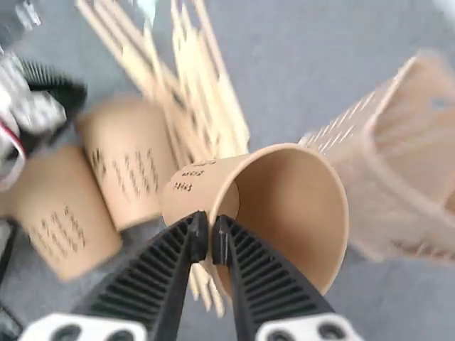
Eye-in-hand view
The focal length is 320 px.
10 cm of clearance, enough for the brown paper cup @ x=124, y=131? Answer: yep
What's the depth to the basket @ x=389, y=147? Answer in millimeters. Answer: Roughly 273 mm from the viewpoint.
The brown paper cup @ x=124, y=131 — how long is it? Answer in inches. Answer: About 3.8 in, I think.
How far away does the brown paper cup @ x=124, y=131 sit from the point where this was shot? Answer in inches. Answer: I'd estimate 9.5 in.
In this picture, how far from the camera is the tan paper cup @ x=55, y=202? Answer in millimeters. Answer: Roughly 231 mm from the viewpoint.
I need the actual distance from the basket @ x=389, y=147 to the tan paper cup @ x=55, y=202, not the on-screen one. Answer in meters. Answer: Estimated: 0.266 m.
